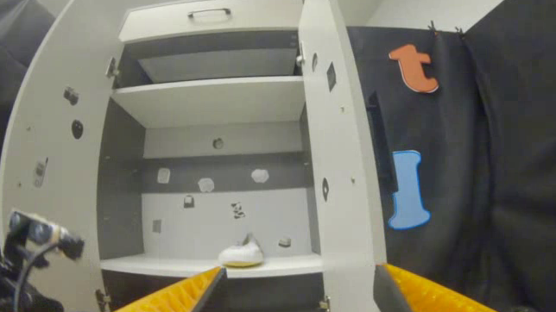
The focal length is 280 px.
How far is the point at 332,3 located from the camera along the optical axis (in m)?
0.35

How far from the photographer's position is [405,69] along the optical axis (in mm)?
1000

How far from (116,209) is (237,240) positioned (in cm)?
35.2

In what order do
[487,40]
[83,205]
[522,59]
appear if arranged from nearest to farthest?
[83,205] < [522,59] < [487,40]

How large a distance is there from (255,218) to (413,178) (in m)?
0.57

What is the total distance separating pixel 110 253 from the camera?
0.53 metres

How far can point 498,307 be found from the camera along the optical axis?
0.66m

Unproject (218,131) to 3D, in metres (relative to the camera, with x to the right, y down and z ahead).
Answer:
(-0.184, -0.086, 0.842)

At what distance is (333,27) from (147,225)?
0.76m

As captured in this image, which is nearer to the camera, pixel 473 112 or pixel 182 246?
pixel 182 246

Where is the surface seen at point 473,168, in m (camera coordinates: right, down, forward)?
(0.741, 0.055, 0.861)

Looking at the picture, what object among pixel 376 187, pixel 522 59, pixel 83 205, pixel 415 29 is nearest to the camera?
pixel 376 187

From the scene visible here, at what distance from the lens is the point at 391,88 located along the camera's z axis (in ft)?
3.21

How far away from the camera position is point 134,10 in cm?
61.9

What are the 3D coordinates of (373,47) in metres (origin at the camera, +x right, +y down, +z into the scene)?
(0.394, -0.520, 1.032)

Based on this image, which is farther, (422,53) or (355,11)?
(355,11)

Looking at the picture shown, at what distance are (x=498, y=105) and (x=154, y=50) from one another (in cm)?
123.1

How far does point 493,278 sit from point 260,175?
102.7 cm

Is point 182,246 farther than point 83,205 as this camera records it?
Yes

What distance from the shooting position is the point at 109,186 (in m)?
0.57

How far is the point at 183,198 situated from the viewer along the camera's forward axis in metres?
0.77

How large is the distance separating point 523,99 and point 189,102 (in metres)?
1.13

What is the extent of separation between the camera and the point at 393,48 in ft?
3.40
